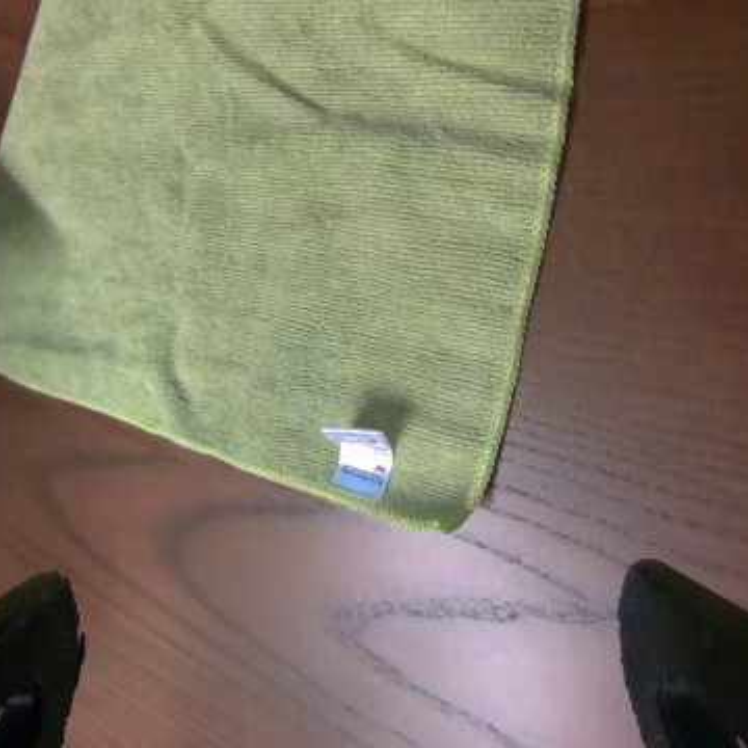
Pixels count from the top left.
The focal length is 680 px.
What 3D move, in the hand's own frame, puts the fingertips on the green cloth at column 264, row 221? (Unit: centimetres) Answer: left: 2.8, then up: 1.6, then forward: 18.8
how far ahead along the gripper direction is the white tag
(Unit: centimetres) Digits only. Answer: 13.9
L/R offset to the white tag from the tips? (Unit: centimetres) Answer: right: 0.9
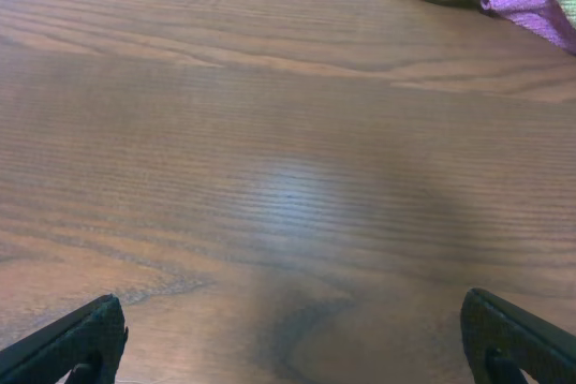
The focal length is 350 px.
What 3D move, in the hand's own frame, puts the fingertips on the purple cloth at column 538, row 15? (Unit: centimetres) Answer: right: 23.8, then up: 8.7, then forward: 29.4
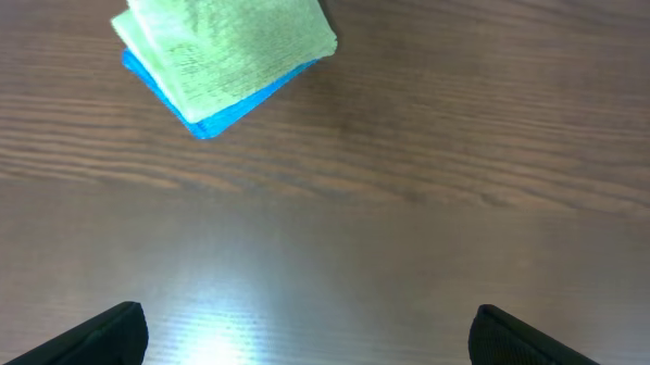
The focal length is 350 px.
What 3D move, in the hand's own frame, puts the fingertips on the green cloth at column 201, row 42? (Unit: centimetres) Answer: left: 8.2, then up: 5.9, then forward: 23.4
